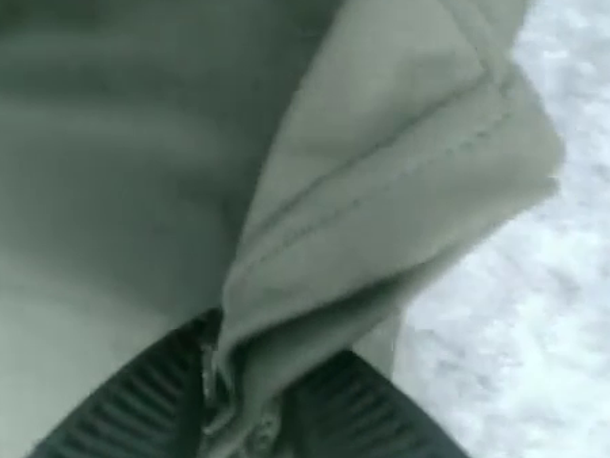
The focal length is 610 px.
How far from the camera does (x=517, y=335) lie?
0.150 m

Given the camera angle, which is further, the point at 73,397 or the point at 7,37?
the point at 73,397

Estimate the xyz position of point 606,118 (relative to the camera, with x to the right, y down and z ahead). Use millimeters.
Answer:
(62, -23, 129)

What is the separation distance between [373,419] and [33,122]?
9.1 centimetres

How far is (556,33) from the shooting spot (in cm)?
12.2

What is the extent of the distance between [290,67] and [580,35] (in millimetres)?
57

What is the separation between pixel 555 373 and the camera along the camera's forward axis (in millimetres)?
155

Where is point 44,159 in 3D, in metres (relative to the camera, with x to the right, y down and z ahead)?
(-0.057, -0.015, 0.131)

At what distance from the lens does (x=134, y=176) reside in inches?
5.26

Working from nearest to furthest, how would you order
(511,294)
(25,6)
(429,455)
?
(429,455), (25,6), (511,294)

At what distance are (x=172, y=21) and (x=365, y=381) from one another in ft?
0.264

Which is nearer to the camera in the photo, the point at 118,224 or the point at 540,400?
the point at 118,224

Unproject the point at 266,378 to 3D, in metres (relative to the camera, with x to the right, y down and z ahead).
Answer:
(-0.008, 0.030, 0.124)

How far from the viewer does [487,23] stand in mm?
117

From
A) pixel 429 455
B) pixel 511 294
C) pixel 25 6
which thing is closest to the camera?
pixel 429 455

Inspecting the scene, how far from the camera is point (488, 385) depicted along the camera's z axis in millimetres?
156

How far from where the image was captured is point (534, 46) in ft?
0.402

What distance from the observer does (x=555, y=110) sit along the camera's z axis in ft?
0.418

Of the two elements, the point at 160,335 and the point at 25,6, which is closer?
the point at 25,6

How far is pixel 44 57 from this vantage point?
0.405ft

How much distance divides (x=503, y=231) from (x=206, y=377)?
72 millimetres

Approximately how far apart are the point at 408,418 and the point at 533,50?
7.5cm
